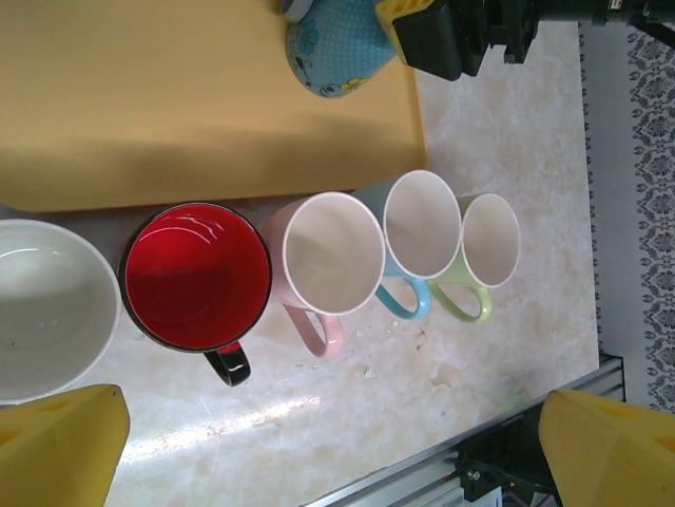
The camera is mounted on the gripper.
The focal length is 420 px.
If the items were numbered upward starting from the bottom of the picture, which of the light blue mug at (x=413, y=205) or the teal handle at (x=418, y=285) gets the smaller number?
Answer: The teal handle.
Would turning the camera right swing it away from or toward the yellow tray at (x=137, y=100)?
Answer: Away from.
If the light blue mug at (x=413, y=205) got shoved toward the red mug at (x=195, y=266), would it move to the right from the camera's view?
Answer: No.
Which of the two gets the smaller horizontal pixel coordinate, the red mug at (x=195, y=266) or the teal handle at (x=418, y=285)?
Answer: The red mug.
